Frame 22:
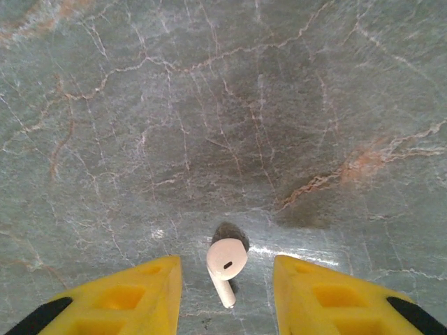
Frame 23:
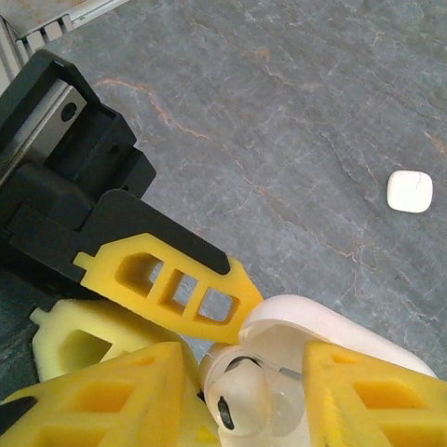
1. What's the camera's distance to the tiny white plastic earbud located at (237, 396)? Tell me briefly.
I'd say 9.5 centimeters.
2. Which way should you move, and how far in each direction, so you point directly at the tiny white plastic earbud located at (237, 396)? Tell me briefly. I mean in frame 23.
0.1 centimeters left and 1.0 centimeters down, roughly.
